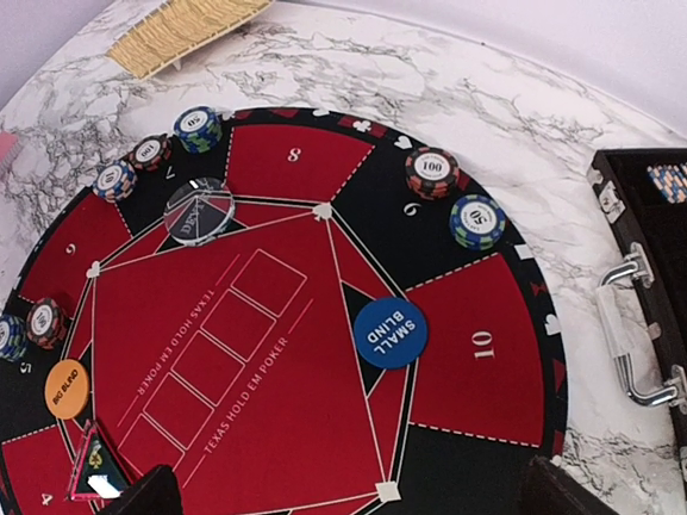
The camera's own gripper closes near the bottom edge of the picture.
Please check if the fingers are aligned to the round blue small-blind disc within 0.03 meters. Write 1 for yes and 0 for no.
0
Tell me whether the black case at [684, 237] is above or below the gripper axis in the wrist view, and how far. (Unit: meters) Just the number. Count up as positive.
0.008
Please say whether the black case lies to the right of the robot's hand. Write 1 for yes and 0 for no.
1
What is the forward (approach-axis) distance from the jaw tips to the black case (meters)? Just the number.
0.186
